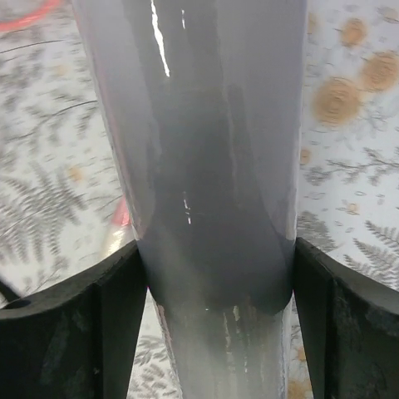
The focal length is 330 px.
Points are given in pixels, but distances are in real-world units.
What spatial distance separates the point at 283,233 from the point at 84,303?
6.5 centimetres

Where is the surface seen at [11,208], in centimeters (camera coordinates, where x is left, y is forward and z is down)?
(19.6, 35.3, 0.9)

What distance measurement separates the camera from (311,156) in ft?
0.925

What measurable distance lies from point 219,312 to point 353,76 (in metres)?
0.236

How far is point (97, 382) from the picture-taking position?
87mm

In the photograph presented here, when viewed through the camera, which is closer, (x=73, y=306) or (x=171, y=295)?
(x=73, y=306)

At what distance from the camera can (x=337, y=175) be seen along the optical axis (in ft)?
0.922

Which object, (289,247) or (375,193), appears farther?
(375,193)

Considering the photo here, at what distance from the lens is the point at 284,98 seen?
0.290 feet

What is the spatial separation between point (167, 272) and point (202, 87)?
6.2 centimetres

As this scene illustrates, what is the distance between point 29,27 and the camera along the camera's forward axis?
303 mm

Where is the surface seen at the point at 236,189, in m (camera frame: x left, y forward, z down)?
(-0.011, 0.092, -0.003)

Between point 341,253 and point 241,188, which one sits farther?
point 341,253

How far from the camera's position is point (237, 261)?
0.103m

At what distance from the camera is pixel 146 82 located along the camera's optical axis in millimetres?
82

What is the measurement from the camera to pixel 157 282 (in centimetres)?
11.9
